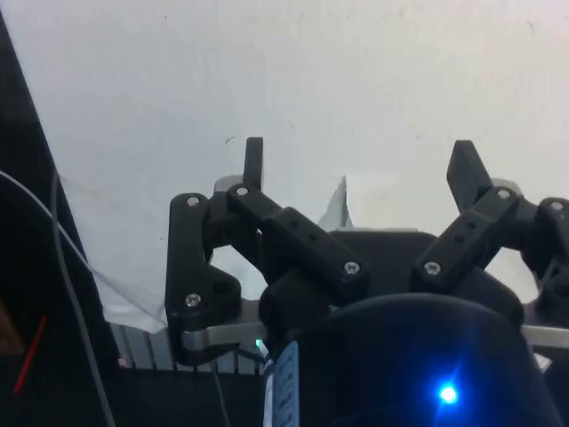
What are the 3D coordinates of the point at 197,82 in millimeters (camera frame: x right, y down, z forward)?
(-100, -158, 609)

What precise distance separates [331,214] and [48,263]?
2.323ft

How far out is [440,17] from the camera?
0.544 metres

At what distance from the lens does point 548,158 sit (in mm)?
659

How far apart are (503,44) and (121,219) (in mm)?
536

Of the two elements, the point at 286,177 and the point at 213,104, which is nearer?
the point at 213,104

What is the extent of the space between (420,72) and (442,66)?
23mm

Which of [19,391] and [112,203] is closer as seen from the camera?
[112,203]

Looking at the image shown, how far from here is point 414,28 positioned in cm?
55.3

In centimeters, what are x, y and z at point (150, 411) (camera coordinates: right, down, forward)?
(-26.8, 37.1, 107.3)

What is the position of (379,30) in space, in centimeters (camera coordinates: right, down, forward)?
(9.5, -19.7, 55.6)

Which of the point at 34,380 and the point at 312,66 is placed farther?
the point at 34,380

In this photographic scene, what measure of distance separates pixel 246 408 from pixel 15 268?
1.848 feet

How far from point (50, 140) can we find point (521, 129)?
0.568m

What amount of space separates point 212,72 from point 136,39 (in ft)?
0.277

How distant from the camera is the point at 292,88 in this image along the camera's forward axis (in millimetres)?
608

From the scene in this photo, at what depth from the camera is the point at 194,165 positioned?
27.42 inches

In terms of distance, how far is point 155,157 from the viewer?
69.0 centimetres

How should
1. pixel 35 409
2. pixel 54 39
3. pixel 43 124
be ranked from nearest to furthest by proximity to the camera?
pixel 54 39 < pixel 43 124 < pixel 35 409

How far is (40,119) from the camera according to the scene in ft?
2.148

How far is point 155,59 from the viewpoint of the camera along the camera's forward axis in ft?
1.939

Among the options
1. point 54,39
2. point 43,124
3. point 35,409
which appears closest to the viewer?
point 54,39

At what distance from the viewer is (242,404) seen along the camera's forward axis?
108.8 centimetres
